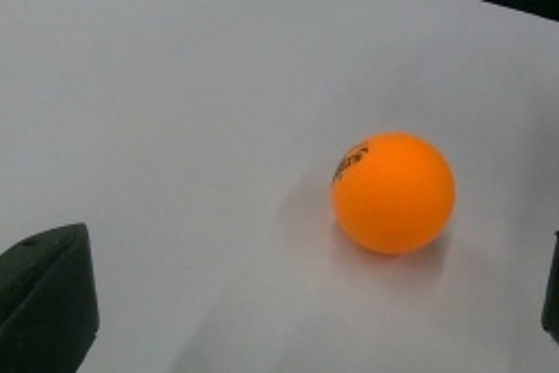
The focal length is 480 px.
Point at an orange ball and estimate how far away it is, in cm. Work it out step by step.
Pixel: (393, 180)
Opposite edges: (340, 167), (448, 220)
Apparent size = √((448 - 340)² + (220 - 167)²) = 120 px
Actual size ≈ 3.8 cm
Distance from the camera = focal length · actual size / apparent size = 480 · 3.8 / 120 = 15.2 cm
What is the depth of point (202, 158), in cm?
19.7
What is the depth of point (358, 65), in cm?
26.4
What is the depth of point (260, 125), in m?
0.216
